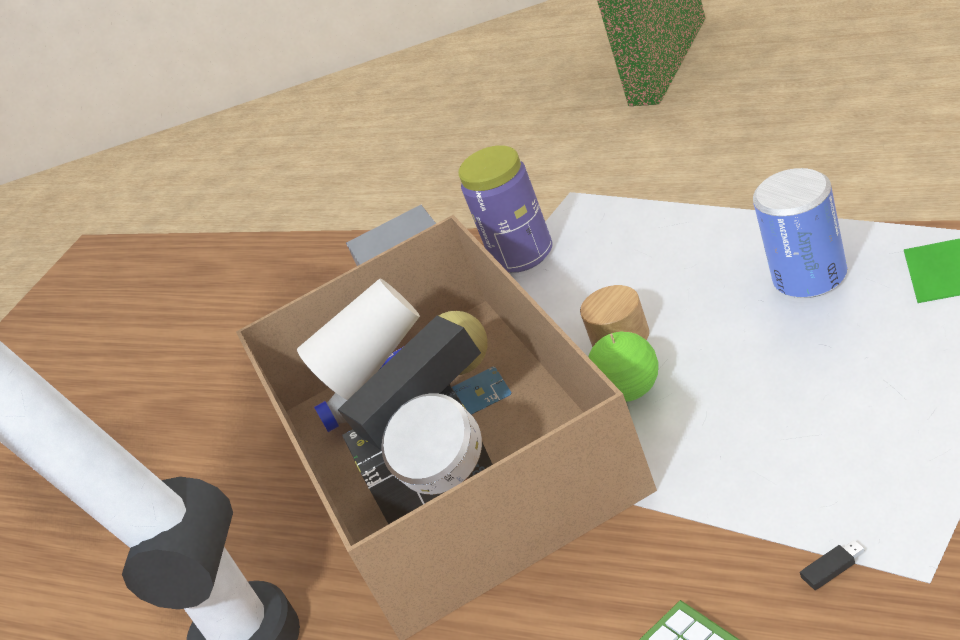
Weighing the plug at <831, 564> against the cup at <359, 339> for camera distance, the nearer is the plug.
Weighing the point at <432, 302> against the point at <350, 413> for camera distance, the nearer is the point at <350, 413>.
Weighing the point at <292, 343> against the block at <410, 377> for camera distance, the nearer is the block at <410, 377>.
Weighing the cylinder at <613, 313> against the point at <220, 621> for camera distance, the nearer is the point at <220, 621>.
Weighing the point at <508, 197> against the point at <870, 25> for camera distance, the nearer is the point at <508, 197>.
The point at <643, 185> has a depth from the camera of 2.80 m.
